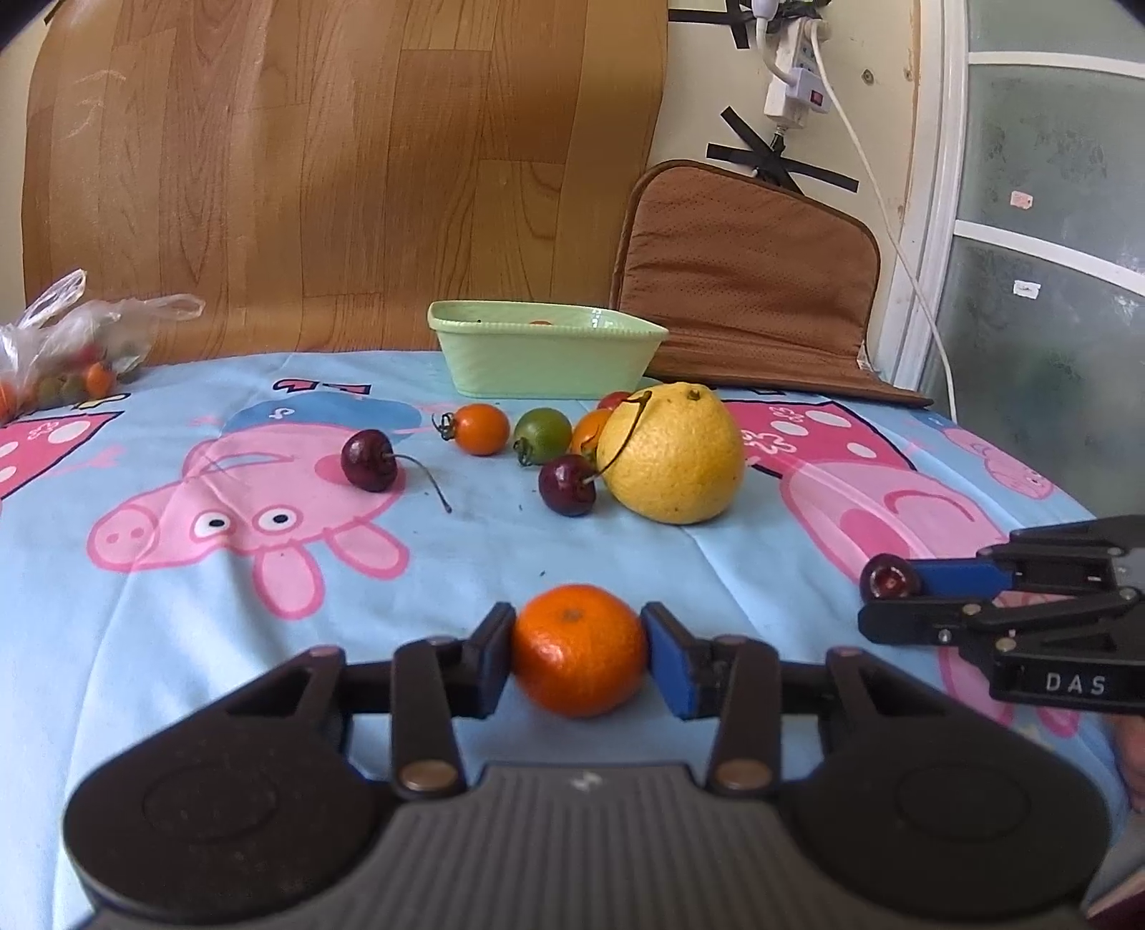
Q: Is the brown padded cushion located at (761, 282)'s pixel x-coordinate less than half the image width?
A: no
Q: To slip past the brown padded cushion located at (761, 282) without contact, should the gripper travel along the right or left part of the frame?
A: left
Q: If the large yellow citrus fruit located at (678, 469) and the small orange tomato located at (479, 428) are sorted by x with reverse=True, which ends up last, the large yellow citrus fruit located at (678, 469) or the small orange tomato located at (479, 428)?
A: the small orange tomato
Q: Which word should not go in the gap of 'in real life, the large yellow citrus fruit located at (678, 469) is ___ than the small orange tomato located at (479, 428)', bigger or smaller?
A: smaller
